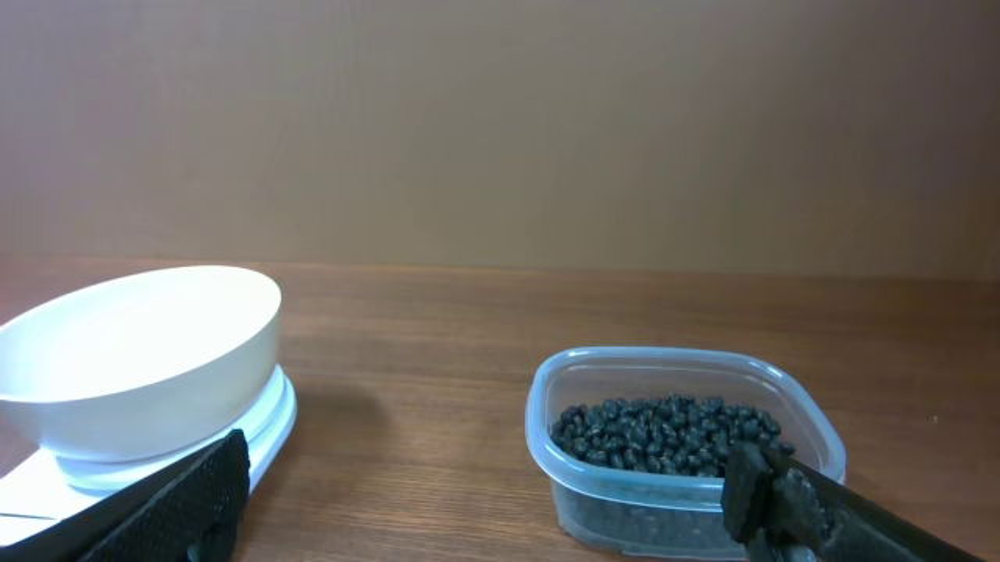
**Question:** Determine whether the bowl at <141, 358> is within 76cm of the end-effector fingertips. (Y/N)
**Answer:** Y

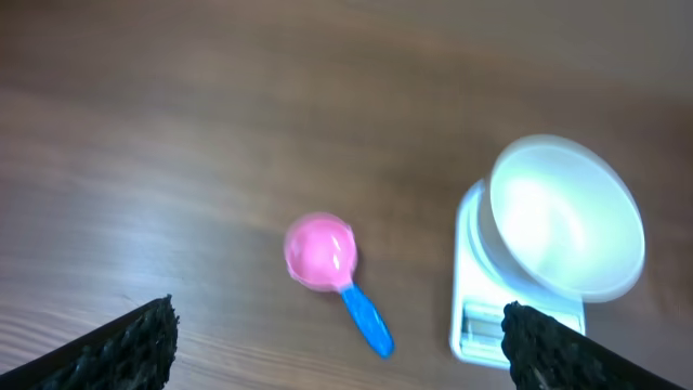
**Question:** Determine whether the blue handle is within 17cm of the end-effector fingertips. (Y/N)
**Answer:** N

